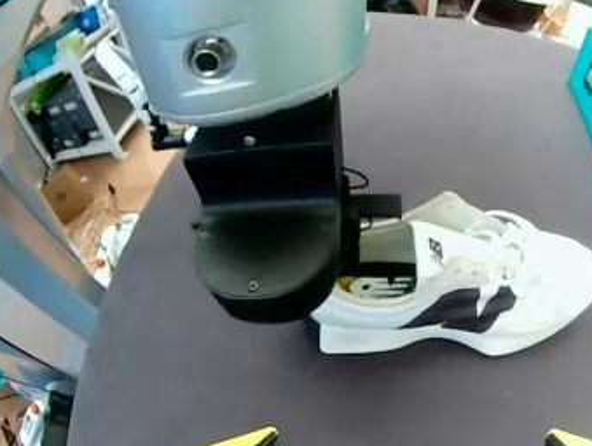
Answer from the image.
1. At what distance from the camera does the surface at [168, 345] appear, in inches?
Around 14.2 in.
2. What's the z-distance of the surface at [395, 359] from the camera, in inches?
11.9 in.
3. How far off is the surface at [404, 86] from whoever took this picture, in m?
0.567 m or so.
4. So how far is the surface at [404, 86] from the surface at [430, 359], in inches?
Looks like 17.6 in.
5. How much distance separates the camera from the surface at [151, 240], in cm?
The camera is 45.7 cm from the surface at [151, 240].
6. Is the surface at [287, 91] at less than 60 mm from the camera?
Nope.
